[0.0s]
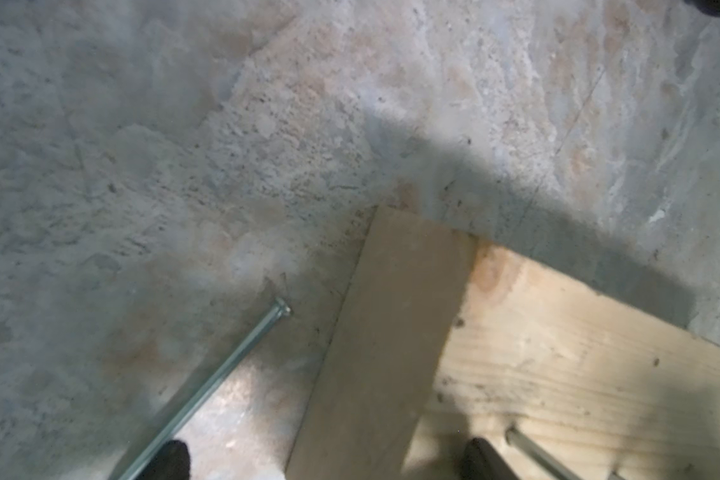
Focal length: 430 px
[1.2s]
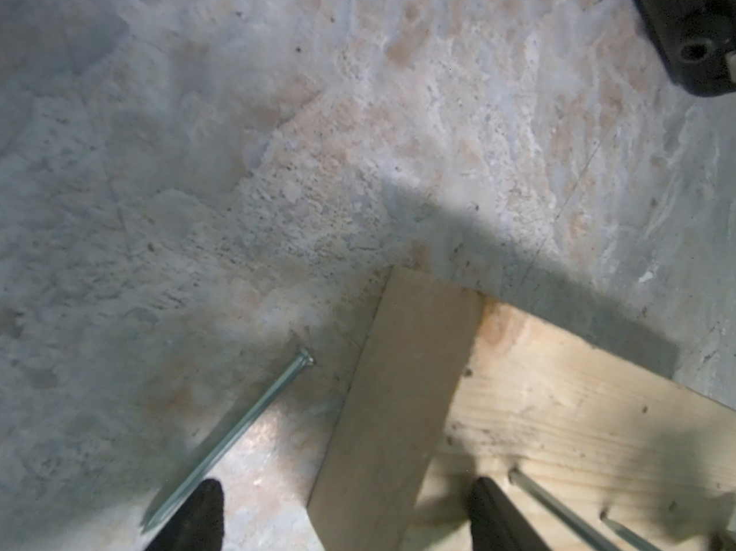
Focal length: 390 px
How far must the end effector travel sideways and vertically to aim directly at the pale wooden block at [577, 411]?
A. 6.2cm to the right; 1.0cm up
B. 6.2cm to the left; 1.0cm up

A

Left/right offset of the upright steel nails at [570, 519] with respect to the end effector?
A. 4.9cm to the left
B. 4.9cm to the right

B

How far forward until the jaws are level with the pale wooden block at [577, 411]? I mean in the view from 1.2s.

1.4cm

